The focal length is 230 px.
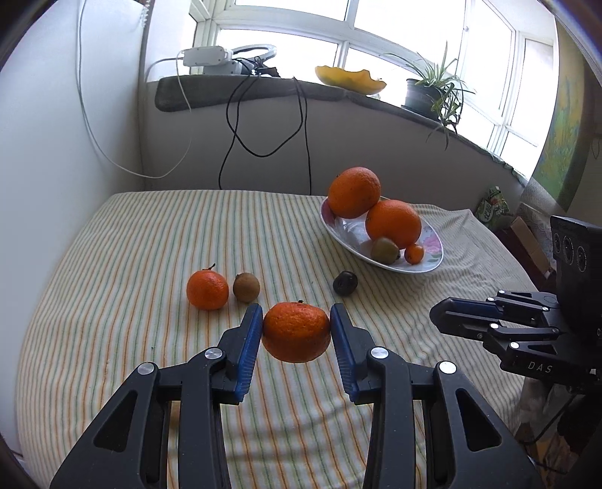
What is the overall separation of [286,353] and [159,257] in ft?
0.63

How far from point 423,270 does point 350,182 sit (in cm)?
13.3

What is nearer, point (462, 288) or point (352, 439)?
point (352, 439)

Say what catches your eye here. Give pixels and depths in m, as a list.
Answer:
- tabletop (113, 263): 0.202 m
- mandarin (296, 332): 0.108 m
- kiwi-like brown fruit (245, 288): 0.198 m

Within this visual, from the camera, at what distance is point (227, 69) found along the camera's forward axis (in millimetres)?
387

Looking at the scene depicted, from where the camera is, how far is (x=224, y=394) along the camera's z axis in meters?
0.06

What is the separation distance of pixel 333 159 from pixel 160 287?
492 mm

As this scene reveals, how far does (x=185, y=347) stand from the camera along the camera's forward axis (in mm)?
156

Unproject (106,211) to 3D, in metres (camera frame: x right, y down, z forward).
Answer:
(-0.293, -0.060, 0.264)

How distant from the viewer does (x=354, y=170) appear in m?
0.27

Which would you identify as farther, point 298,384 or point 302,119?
point 302,119

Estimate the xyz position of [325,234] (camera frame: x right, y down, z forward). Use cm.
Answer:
(3.8, -2.1, 30.4)

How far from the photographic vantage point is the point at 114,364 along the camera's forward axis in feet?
0.41

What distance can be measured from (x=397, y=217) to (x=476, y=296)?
0.564 feet

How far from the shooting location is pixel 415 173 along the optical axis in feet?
1.99

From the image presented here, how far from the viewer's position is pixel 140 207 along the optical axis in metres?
0.28

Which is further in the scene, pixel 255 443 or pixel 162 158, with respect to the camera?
pixel 162 158

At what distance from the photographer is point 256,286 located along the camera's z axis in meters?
0.20
